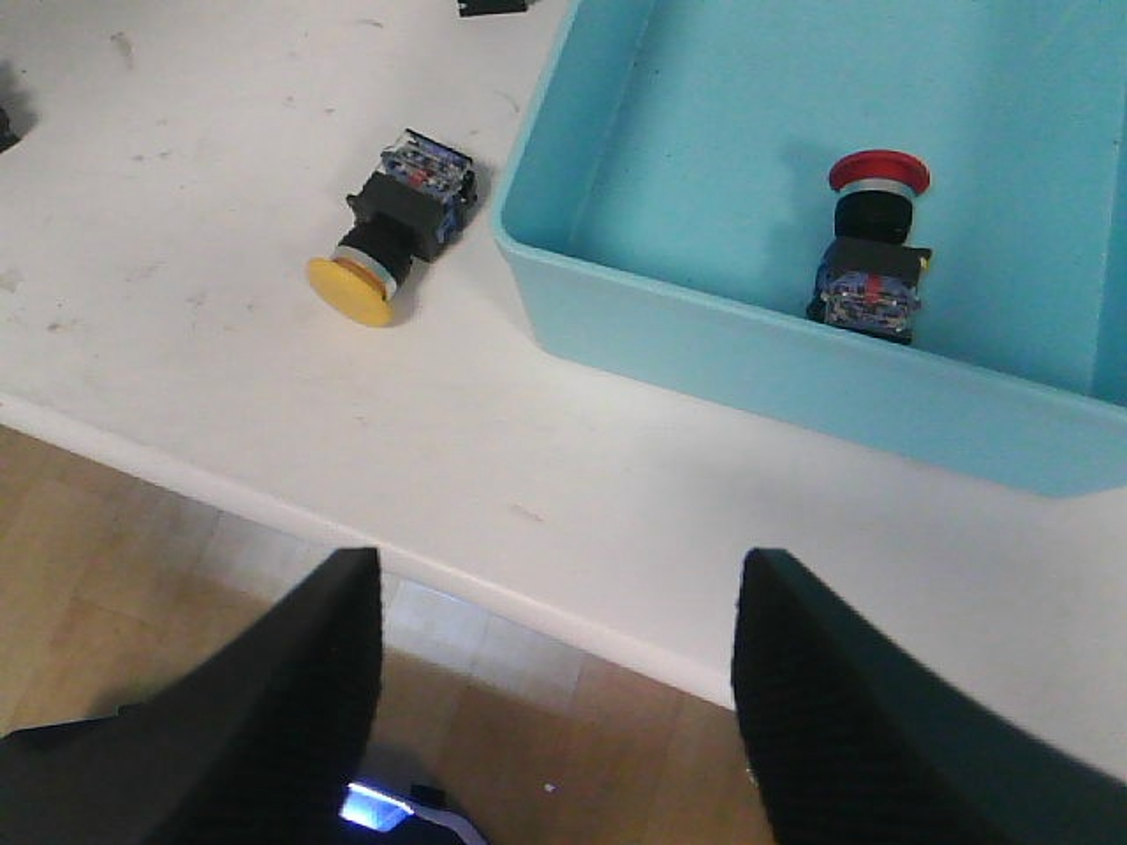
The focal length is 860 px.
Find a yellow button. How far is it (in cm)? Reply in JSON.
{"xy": [346, 286], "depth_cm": 34.0}
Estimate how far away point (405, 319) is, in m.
0.37
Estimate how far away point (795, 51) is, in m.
0.40
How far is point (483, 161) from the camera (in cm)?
39.3
